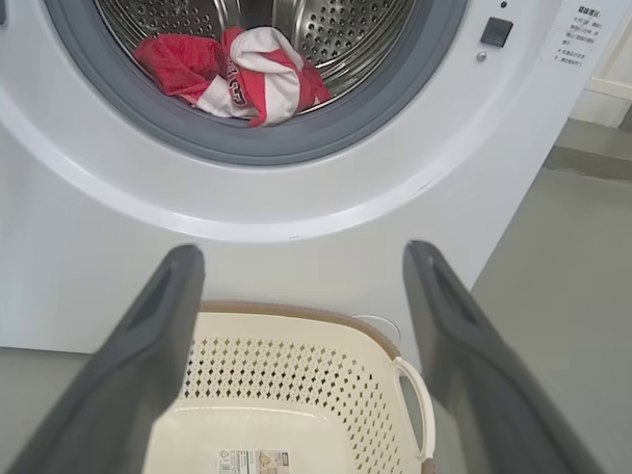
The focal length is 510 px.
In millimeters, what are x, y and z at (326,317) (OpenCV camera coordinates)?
(13, 91, 571)

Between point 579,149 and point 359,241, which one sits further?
point 579,149

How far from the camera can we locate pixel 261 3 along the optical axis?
0.701 meters

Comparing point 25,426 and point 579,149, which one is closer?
point 25,426

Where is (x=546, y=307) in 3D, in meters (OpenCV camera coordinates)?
(0.417, 0.128, 0.929)

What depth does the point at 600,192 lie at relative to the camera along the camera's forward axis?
55.56 inches

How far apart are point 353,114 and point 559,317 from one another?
658 millimetres

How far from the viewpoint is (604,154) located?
1470 mm

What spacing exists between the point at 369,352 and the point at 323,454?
133 millimetres

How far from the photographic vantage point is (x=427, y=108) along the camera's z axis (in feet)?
1.502

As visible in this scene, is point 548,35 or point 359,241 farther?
point 359,241

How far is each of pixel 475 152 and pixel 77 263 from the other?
40.2cm

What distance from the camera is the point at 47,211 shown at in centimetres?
45.8

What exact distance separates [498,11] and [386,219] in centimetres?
21.0

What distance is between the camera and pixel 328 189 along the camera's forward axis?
498 mm

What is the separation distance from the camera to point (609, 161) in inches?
57.89

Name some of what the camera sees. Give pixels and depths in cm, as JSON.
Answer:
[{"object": "empty cream basket", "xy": [364, 394], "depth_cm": 58.5}, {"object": "white washing machine", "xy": [74, 230], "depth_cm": 47.5}]

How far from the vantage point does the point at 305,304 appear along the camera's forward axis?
570 mm
